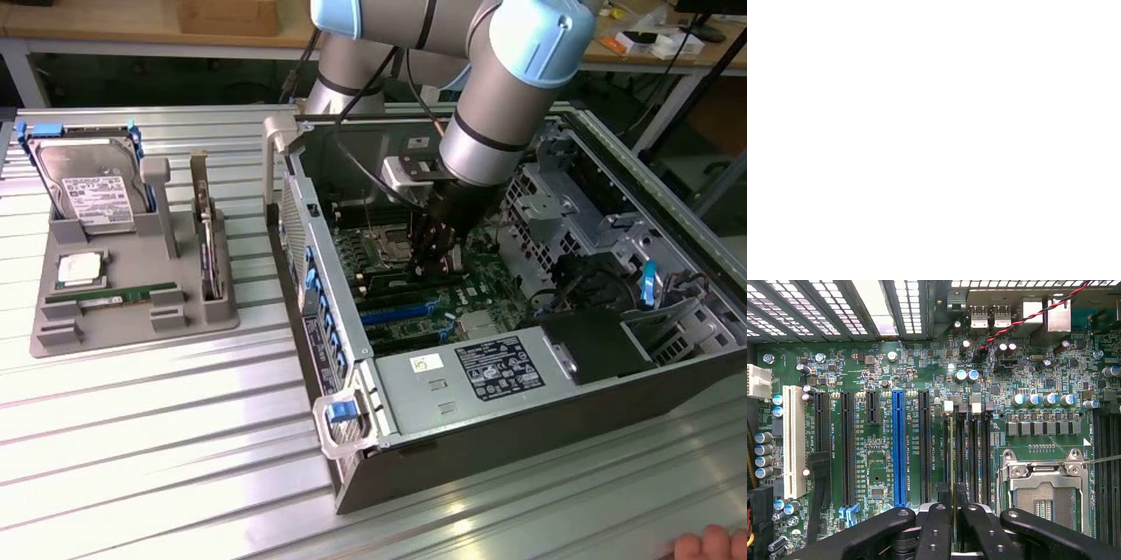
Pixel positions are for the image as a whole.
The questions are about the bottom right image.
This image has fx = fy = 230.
| estimated depth of the open processor socket at (1043,493) | 18.7 cm |
| depth to the green motherboard at (881,368) | 18.9 cm |
| lens-to-surface at (1102,434) distance | 18.8 cm |
| lens-to-surface at (1109,491) distance | 19.0 cm |
| the surface at (1096,477) observed depth | 19.0 cm |
| d(the open processor socket at (1043,493), the surface at (1102,434)) | 7.0 cm |
| the surface at (1079,541) distance from lens | 8.0 cm |
| the surface at (1081,365) depth value | 19.2 cm |
